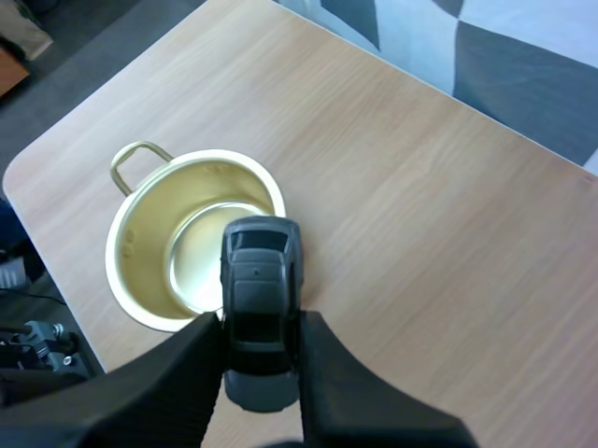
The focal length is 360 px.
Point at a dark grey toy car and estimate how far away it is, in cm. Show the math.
Pixel: (261, 299)
Edge pixels: (261, 217), (261, 412)
Size in the image = 412 − 217 = 195 px
True size ≈ 6.1 cm
Distance from the camera = focal length × true size ÷ size in the image = 360 × 6.1 ÷ 195 = 11.3 cm
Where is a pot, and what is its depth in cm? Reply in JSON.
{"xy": [141, 219], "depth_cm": 35.1}
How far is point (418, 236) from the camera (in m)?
0.337
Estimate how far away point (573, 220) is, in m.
0.311
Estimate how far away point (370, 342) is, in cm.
31.0
